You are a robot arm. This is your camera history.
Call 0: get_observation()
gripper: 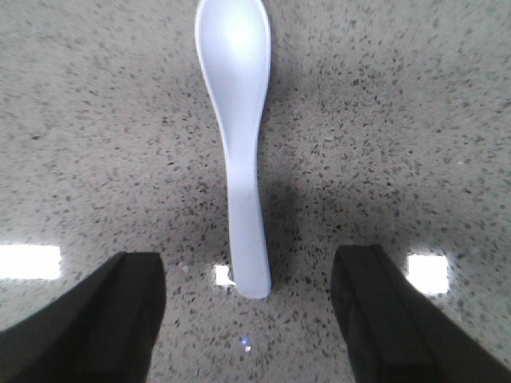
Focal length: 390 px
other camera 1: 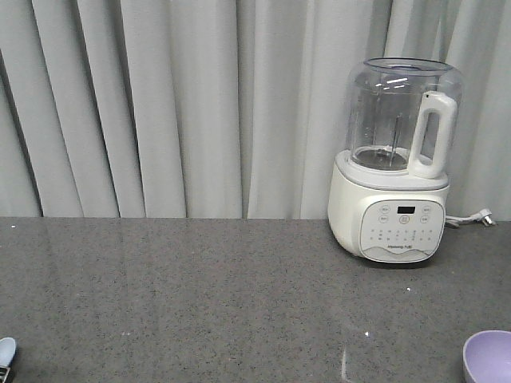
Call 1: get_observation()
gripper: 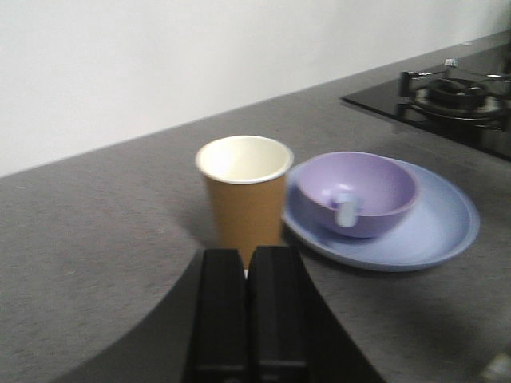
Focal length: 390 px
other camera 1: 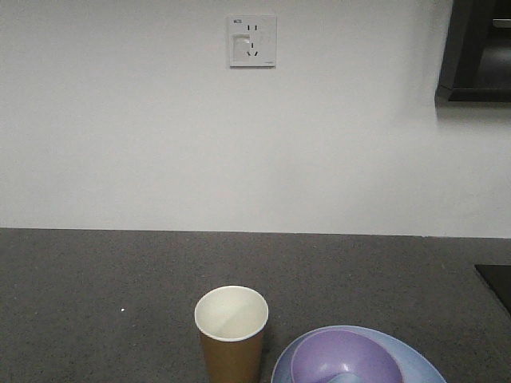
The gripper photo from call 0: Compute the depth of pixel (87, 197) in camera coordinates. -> 23.1 cm
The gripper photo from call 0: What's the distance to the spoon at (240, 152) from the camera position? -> 19.7 cm
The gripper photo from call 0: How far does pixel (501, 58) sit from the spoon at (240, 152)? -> 13.7 cm
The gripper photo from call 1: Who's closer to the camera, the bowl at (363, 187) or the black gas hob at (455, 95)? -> the bowl
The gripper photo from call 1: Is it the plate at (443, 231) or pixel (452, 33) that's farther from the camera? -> pixel (452, 33)
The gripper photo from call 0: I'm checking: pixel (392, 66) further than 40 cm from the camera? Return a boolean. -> false
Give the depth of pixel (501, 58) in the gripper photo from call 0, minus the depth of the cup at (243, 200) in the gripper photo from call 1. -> -15.3 cm
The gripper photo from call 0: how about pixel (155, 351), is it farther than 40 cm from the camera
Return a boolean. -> false
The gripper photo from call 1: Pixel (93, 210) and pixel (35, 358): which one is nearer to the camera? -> pixel (35, 358)
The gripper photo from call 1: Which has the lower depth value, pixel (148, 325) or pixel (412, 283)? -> pixel (148, 325)
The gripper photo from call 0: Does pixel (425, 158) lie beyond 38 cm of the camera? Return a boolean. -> false
